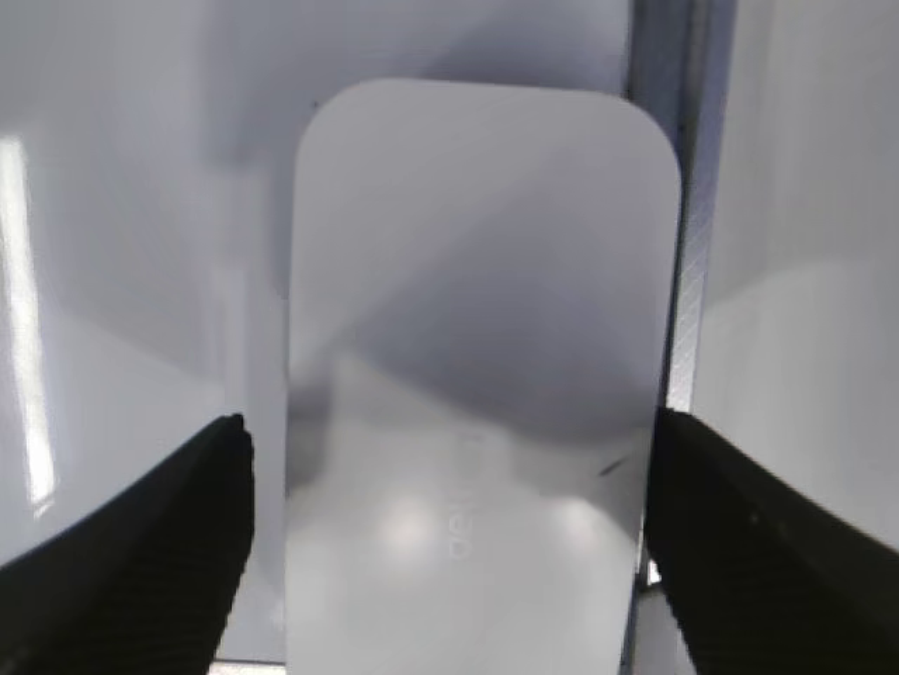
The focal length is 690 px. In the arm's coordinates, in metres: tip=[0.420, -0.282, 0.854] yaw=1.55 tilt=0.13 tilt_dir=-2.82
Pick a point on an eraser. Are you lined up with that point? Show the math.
Eraser: pixel (478, 366)
Where the gripper would land: (446, 456)
Gap right in the image ≈ 0.006 m
Gap up in the image ≈ 0.018 m
Image right, in the arm's axes = (cos(yaw), sin(yaw)) = (cos(1.55), sin(1.55)) = (0.021, 1.000)
Image up, in the arm's axes = (-sin(yaw), cos(yaw)) = (-1.000, 0.021)
Move = gap right · image right + gap up · image up = 0.006 · (0.021, 1.000) + 0.018 · (-1.000, 0.021) = (-0.018, 0.006) m
Target = tip + move = (0.420, -0.282) + (-0.018, 0.006) = (0.402, -0.276) m
Distance to move = √((-0.018)² + 0.006²) = 0.019 m
Lined up (within 0.02 m)? 0.019 < 0.02, so yes
